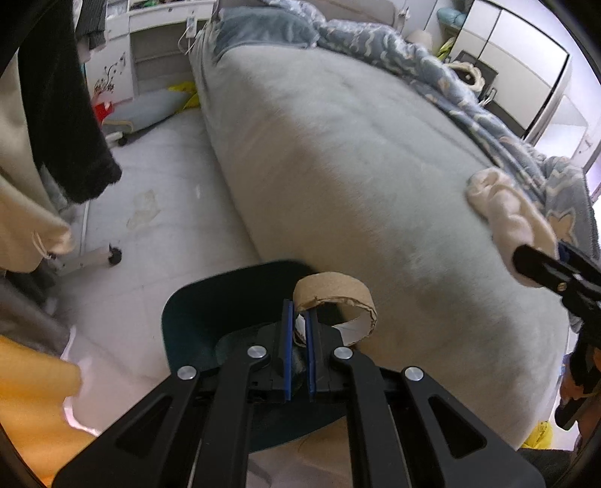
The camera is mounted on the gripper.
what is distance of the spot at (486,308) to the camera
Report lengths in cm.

About 15.2cm

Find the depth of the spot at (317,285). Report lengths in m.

About 0.117m

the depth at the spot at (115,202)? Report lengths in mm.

About 607mm

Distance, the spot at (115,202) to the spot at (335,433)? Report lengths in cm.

About 88.6cm

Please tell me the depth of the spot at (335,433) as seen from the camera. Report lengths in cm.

About 26.2cm

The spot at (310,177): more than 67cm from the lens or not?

No

